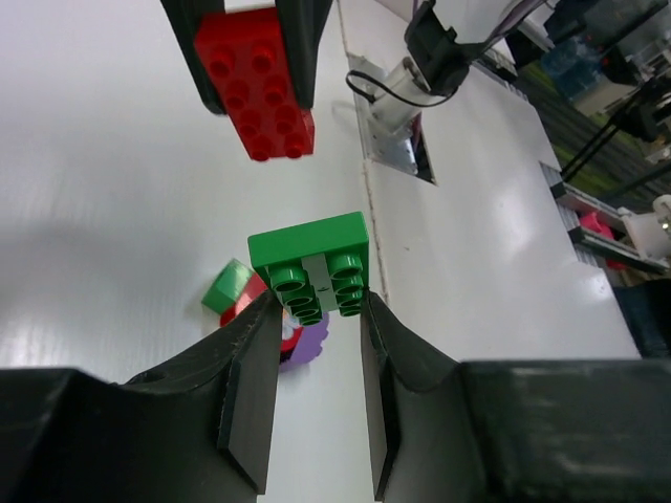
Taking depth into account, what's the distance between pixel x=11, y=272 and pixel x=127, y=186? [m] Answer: 0.103 m
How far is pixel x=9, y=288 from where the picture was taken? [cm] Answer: 25.3 cm
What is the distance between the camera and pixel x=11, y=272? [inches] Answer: 10.1 in
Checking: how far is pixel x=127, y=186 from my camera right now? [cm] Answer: 32.7 cm
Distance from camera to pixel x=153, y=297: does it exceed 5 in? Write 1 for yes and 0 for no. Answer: 1
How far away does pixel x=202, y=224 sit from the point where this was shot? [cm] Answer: 35.2 cm
